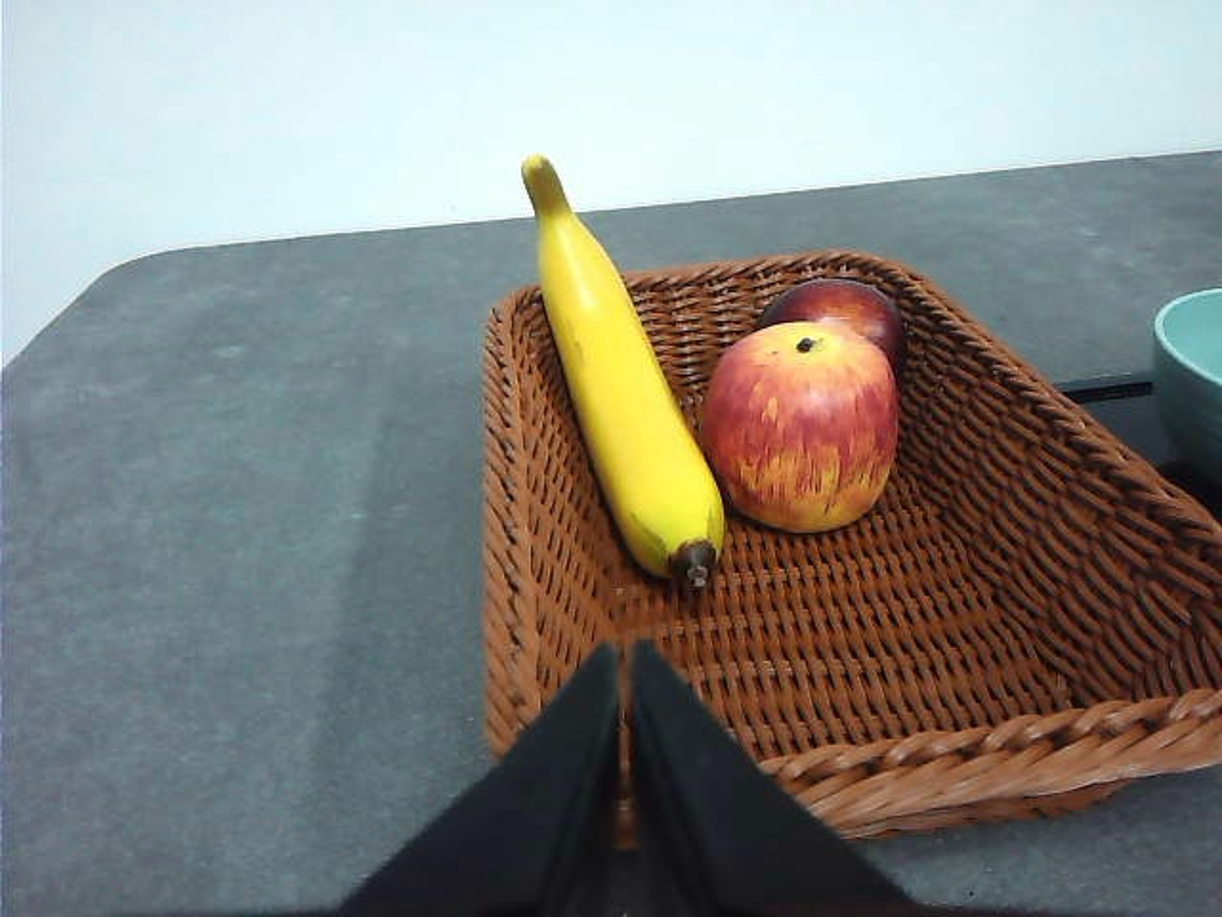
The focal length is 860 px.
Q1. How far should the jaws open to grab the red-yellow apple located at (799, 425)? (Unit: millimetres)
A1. 67 mm

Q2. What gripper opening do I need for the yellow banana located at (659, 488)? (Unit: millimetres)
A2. 36 mm

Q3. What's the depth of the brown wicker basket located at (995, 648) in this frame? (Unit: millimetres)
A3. 271 mm

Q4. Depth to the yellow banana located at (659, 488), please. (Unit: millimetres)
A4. 281 mm

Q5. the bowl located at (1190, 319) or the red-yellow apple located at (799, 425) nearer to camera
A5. the red-yellow apple

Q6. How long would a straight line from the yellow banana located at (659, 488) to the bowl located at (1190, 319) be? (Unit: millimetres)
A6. 246 mm

